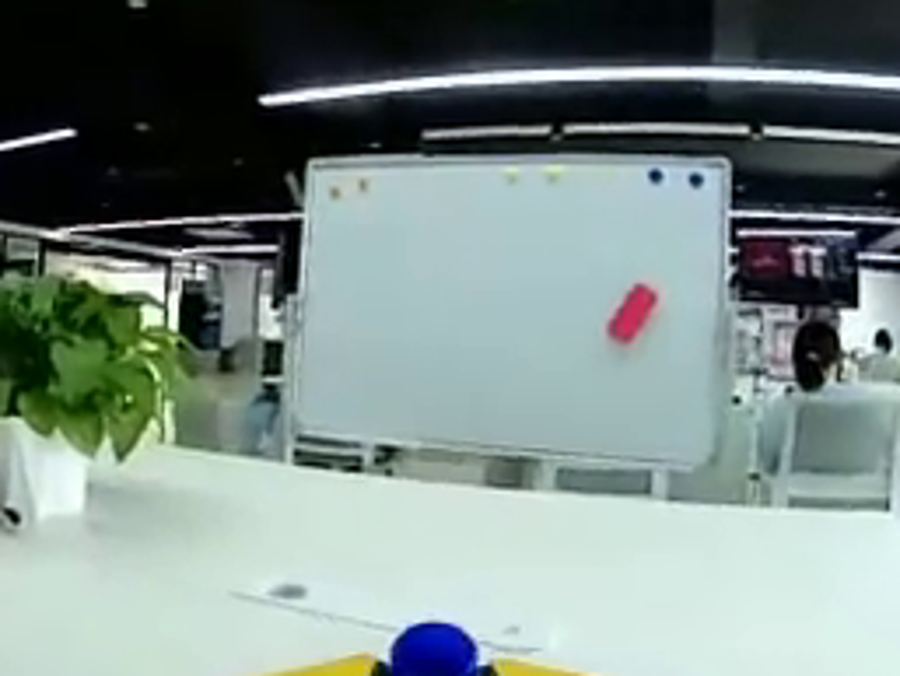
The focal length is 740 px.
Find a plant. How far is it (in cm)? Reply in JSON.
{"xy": [57, 352], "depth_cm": 76.5}
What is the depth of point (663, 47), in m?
3.701
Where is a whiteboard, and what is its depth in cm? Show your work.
Pixel: (464, 278)
Edges: (511, 159), (511, 450)
Apparent size = 450 − 159 = 291 px
Real size ≈ 58.1 cm
Depth = focal length × real size / apparent size = 740 × 58.1 / 291 = 147.7 cm
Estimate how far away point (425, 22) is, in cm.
365.1
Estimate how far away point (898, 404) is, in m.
2.080
